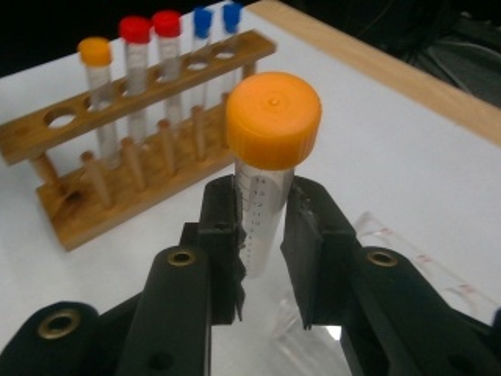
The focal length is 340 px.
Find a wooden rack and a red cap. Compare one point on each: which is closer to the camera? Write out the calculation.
Wooden rack: pixel (93, 198), depth ≈ 28.7 cm
Red cap: pixel (135, 25), depth ≈ 22.8 cm
Comparison: 22.8 < 28.7
Answer: red cap
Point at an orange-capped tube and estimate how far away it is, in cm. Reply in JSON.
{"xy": [273, 105], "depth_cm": 5.8}
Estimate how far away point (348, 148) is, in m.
0.34
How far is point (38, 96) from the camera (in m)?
0.40
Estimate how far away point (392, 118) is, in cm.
37.4
